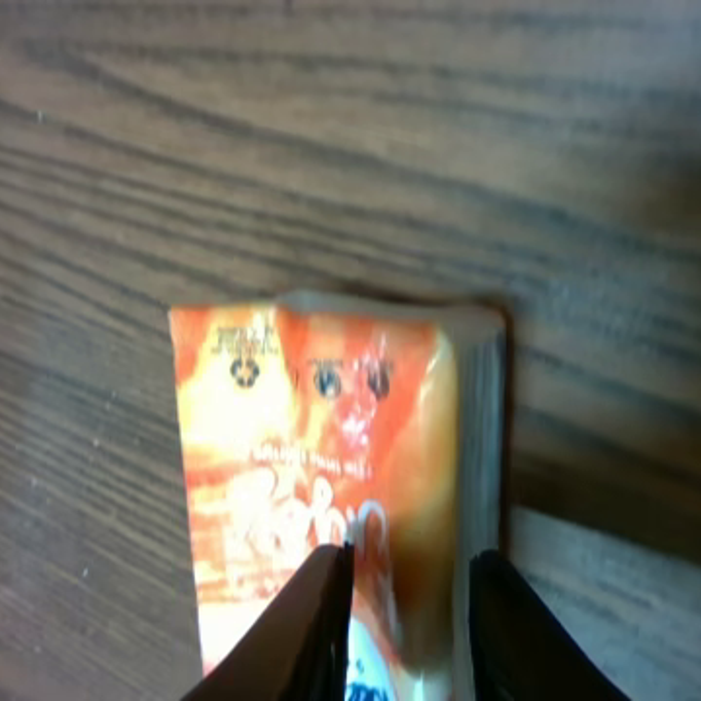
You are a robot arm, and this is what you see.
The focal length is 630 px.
**Question:** In gripper-forward terms, how far away is the packet near 339,388 from the tips, in cm? Just the number.
**Answer:** 1.4

**Question:** In which direction and by how much should the end effector translate sideways to align with the packet near 339,388, in cm?
**Answer:** left by 1.2

**Question:** Please report the up or down distance, in the wrist camera image, between the gripper's pointing line and the packet near 339,388. Give it in cm.
**Answer:** up by 2.5

